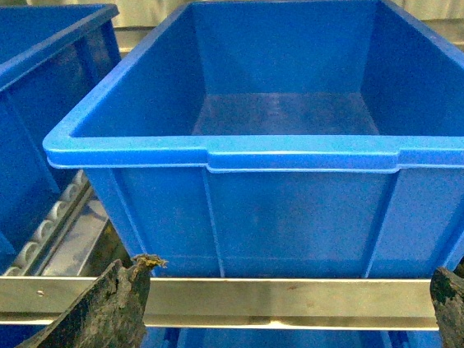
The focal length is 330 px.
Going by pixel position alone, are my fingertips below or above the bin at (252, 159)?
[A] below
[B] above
[A]
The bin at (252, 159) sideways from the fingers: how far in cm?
Left: 1.5 cm.
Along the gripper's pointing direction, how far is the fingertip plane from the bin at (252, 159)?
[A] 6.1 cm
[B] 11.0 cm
[B]
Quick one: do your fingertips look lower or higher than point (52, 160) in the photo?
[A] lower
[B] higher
[A]
